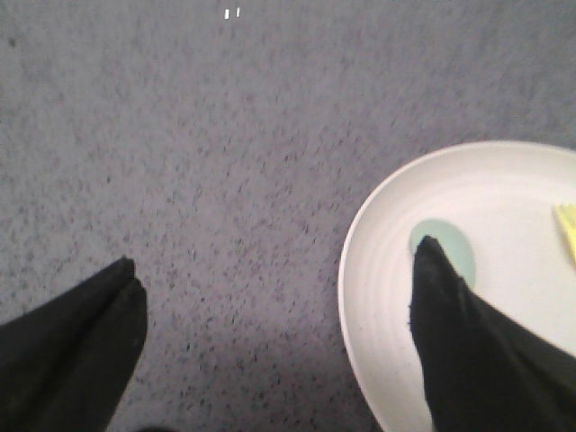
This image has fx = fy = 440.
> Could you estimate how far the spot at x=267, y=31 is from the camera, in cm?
41.3 cm or so.
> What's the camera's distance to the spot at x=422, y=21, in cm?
That's 42.0 cm.
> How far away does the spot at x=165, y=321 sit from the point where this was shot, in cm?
Looks like 25.5 cm.
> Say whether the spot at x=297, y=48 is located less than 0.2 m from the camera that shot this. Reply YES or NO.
NO.
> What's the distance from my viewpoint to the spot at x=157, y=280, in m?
Around 0.269 m.
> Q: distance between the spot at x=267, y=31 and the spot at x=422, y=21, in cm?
Looks like 14.7 cm.
